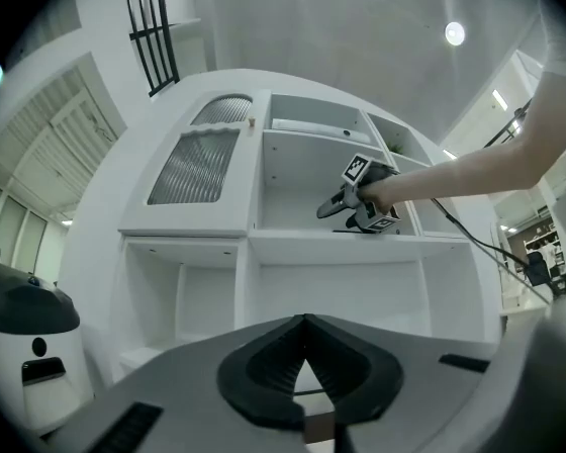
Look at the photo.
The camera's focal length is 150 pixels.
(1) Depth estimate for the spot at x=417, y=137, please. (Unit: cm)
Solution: 107.4
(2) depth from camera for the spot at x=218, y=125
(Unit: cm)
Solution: 38.5
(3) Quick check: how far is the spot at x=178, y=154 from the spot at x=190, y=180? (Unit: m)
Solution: 0.118
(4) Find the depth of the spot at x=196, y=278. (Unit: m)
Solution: 0.442
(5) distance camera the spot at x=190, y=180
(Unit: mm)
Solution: 308
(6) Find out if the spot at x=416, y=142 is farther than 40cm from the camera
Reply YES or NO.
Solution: YES
